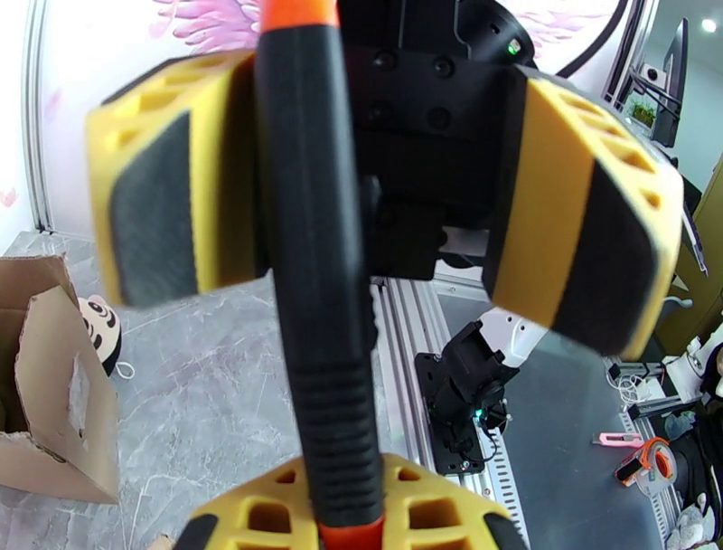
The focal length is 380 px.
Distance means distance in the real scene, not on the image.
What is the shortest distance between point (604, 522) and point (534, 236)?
607mm

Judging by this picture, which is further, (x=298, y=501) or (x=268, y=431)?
(x=268, y=431)

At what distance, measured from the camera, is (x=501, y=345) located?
0.381 m

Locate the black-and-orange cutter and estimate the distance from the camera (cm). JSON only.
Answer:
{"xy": [316, 271], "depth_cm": 5.6}

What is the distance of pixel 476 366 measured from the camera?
397 mm

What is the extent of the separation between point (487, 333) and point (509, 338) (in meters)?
0.030

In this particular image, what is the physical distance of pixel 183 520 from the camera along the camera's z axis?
0.977ft

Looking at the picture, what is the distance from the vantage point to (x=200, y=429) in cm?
38.5

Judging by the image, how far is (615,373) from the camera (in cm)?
63.7

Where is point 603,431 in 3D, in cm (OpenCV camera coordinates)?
(45.3, 26.8, 52.9)

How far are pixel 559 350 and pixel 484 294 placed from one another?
0.199m

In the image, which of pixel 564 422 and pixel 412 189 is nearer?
pixel 412 189

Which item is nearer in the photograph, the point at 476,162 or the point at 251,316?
the point at 476,162

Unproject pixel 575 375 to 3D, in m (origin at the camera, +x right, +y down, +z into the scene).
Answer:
(0.431, 0.179, 0.625)

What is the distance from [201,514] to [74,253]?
2.135ft

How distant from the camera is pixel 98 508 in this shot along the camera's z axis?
26.6 cm

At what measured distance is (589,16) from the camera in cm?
42.7

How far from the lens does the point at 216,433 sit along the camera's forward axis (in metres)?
0.388
